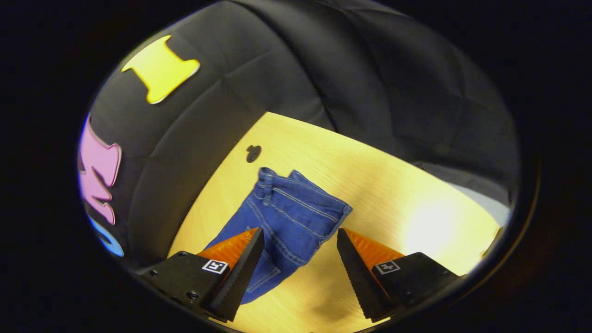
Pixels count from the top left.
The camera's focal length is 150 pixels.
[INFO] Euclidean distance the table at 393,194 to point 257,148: 0.34 m
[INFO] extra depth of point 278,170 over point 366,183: 0.11 m
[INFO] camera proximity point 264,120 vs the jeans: the jeans
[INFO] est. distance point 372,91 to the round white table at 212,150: not found
